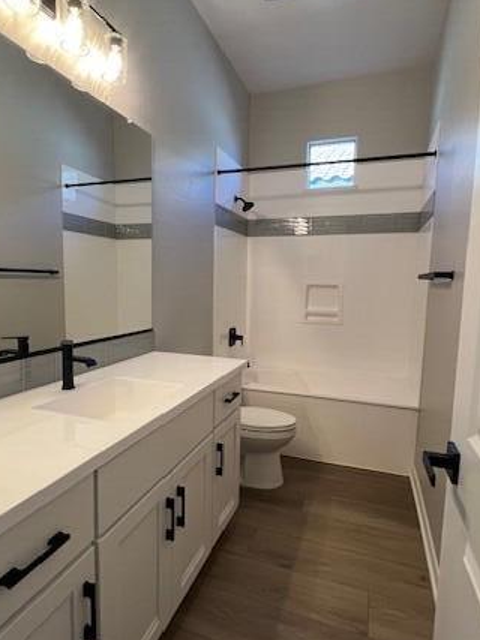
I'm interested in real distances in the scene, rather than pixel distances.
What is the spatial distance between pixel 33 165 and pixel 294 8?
1926mm

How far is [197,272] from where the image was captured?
98.4 inches

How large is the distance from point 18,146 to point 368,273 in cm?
268

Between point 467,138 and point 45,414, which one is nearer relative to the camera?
point 45,414

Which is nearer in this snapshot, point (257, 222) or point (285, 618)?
point (285, 618)

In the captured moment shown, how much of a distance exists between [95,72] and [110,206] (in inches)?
20.2

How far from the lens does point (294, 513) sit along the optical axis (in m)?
2.19

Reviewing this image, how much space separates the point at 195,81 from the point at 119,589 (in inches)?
101

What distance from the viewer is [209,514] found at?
1672 millimetres

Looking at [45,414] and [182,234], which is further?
[182,234]

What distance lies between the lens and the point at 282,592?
1640 mm

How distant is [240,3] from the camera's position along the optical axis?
2.30 meters

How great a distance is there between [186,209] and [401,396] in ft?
6.37

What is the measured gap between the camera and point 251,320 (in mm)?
3609

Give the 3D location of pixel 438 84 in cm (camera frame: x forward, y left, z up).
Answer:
(256, -123, 147)

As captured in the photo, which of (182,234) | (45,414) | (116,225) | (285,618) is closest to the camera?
(45,414)

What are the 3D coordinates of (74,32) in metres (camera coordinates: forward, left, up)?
(1.42, 0.60, 1.04)

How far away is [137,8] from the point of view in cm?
180

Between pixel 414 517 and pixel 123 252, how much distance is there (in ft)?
6.77

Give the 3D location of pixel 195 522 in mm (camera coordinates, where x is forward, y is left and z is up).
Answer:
(1543, 176, -786)

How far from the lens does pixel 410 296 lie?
10.5 ft

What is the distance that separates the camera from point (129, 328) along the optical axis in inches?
74.8

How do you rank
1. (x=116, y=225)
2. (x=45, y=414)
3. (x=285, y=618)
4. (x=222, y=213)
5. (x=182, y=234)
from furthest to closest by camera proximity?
(x=222, y=213) → (x=182, y=234) → (x=116, y=225) → (x=285, y=618) → (x=45, y=414)
